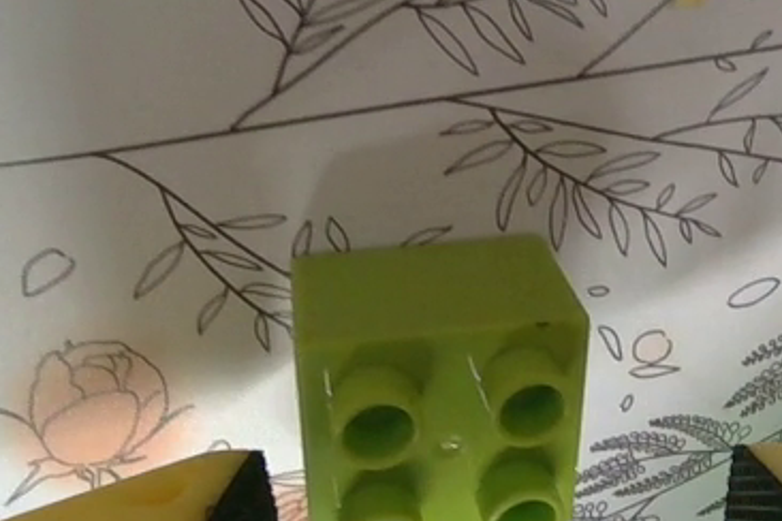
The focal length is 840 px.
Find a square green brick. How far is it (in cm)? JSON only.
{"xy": [441, 404], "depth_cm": 8.9}
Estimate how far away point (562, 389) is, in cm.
8.9
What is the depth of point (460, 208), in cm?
10.3
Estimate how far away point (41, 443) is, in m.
0.103
